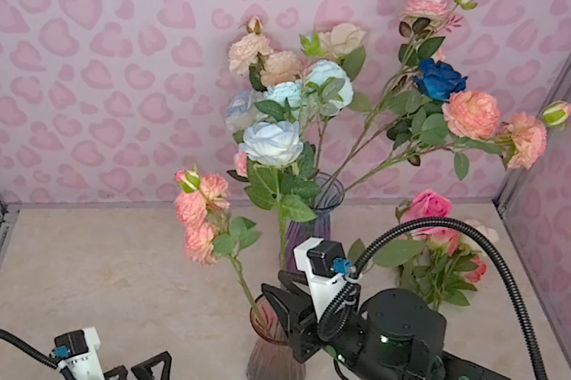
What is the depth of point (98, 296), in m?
1.079
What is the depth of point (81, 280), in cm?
110.2
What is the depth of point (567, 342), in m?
1.055
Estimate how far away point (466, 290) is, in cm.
105.8
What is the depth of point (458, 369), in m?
0.531
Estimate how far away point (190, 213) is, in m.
0.670
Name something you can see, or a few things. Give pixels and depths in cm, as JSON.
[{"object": "white blue rose stem", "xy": [241, 112], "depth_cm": 82.5}, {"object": "coral pink rose stem", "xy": [474, 127], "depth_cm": 69.2}, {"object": "dark blue rose stem", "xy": [442, 83], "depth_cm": 74.8}]
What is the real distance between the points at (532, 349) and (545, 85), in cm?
75.0
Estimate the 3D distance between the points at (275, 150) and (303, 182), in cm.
12.3
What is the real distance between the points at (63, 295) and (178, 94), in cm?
46.8
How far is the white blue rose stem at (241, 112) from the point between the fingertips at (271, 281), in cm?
29.6
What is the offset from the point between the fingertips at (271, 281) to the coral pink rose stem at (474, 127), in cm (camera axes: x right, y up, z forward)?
26.6, 20.0, 1.4
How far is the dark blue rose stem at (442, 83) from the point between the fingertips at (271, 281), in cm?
37.7
